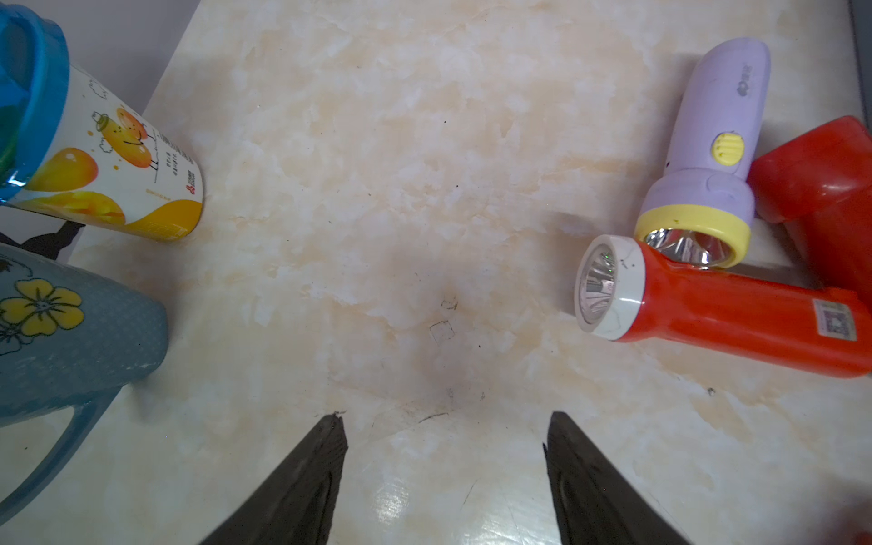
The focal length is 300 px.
- To drag the blue flowered mug located at (83, 330) away from the red flashlight located at (643, 296), should I pull it leftward in the picture?
- Yes.
- To correct an aim that landed on the red flashlight located at (643, 296) when the blue flowered mug located at (83, 330) was the target, which way in the image should it move, right or left?
- Left.
